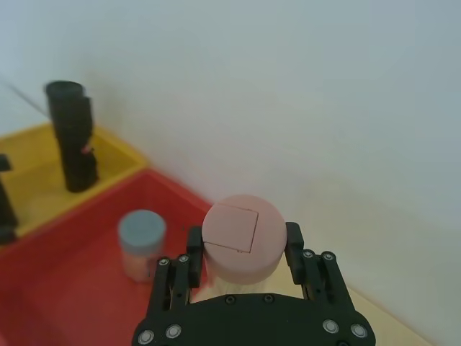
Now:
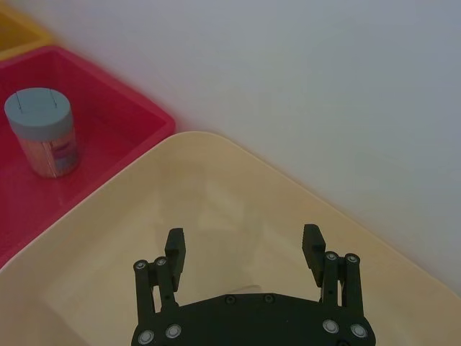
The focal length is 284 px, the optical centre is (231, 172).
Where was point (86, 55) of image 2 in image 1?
[168, 172]
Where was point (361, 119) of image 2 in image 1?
[418, 248]
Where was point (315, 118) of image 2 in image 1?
[373, 242]
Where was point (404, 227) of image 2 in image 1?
out of view
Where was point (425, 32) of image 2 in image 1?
out of view
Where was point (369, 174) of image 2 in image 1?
[432, 297]
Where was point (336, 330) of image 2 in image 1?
on the gripper
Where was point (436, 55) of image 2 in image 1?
out of view
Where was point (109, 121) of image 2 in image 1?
[184, 229]
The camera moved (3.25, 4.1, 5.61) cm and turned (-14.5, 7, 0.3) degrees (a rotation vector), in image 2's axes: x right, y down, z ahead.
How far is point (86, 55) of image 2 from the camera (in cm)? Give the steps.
In image 1: (168, 172)
Lens distortion: small
With the camera's turn undone = (168, 172) rotated by (14.5, -7, -0.3) degrees = (127, 98)
Parallax in y = 98 − 55 = 43 px
Pixels from centre = 98 − 172 = -74 px
Depth = (focal length × move down − pixels from centre × move ahead) ÷ parallax = (284 × 4.1 − (-74) × 5.61) ÷ 43 = (1164.4 − (-415.14)) ÷ 43 = 1579.54 ÷ 43 = 36.7 cm
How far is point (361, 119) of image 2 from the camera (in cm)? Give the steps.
In image 1: (418, 248)
Lens distortion: small
With the camera's turn undone = (418, 248) rotated by (14.5, -7, -0.3) degrees = (367, 171)
Parallax in y = 171 − 119 = 52 px
Pixels from centre = 171 − 172 = -1 px
Depth = (focal length × move down − pixels from centre × move ahead) ÷ parallax = (284 × 4.1 − (-1) × 5.61) ÷ 52 = (1164.4 − (-5.61)) ÷ 52 = 1170.01 ÷ 52 = 22.5 cm
